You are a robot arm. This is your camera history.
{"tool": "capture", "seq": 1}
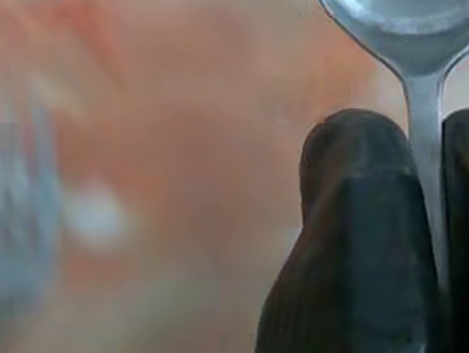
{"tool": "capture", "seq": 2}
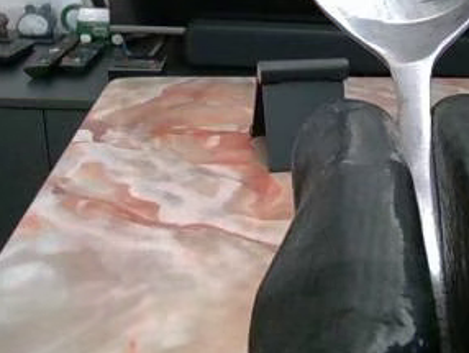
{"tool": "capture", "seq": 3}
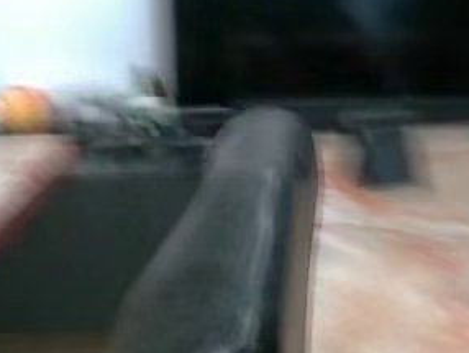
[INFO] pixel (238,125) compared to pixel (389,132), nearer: pixel (238,125)
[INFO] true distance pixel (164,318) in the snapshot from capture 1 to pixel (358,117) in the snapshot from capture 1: 3.0 in
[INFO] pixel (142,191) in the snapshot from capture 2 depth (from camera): 18.9 in
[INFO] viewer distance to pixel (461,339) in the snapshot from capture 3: 16.3 in
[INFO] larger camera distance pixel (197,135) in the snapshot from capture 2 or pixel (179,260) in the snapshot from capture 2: pixel (197,135) in the snapshot from capture 2
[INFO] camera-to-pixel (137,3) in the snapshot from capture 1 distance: 9.0 in
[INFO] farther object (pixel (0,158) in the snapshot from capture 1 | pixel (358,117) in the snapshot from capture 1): pixel (0,158) in the snapshot from capture 1
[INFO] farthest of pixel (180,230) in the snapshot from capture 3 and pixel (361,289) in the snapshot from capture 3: pixel (361,289) in the snapshot from capture 3
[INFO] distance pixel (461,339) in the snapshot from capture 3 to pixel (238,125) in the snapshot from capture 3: 14.6 in
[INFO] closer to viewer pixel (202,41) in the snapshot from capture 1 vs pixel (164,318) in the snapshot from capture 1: pixel (164,318) in the snapshot from capture 1
